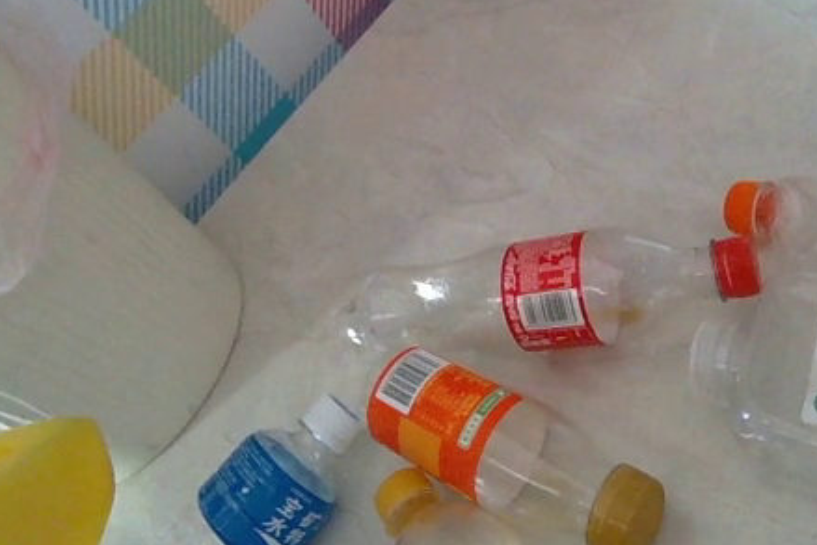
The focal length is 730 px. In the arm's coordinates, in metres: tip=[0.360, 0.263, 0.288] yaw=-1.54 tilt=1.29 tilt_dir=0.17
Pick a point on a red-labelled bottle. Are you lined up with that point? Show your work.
Red-labelled bottle: at (553, 291)
Where the gripper would land if it went straight down: below the image
Gap right in the image ≈ -0.054 m
Gap up in the image ≈ 0.188 m
Image right, in the arm's axes = (cos(yaw), sin(yaw)) = (cos(-1.54), sin(-1.54)) = (0.031, -1.000)
Image up, in the arm's axes = (-sin(yaw), cos(yaw)) = (1.000, 0.031)
Move = gap right · image right + gap up · image up = -0.054 · (0.031, -1.000) + 0.188 · (1.000, 0.031) = (0.186, 0.060) m
Goal = tip + move = (0.360, 0.263) + (0.186, 0.060) = (0.546, 0.323) m
Distance to move = √(0.186² + 0.060²) = 0.195 m
Lined up (within 0.02 m)? 0.195 ≥ 0.02, so no
